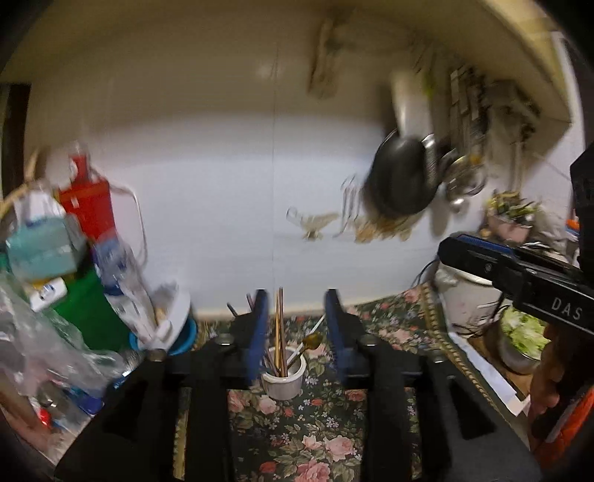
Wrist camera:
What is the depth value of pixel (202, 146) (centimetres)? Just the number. 44.3
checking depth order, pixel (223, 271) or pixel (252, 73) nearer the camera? pixel (252, 73)
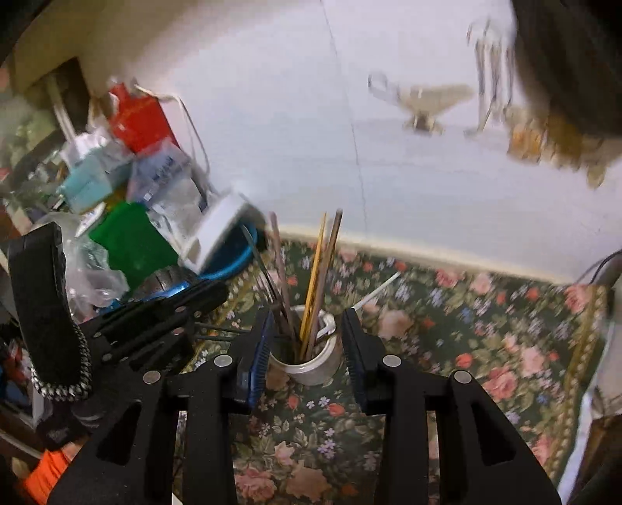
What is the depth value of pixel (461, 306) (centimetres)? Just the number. 33.5
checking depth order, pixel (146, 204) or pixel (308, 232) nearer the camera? pixel (146, 204)
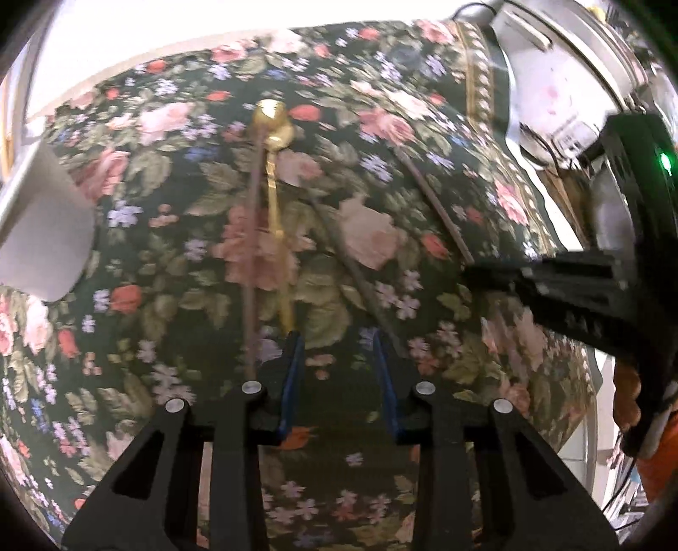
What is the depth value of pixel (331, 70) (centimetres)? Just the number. 23.6
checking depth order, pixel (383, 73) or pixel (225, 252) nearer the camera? pixel (225, 252)
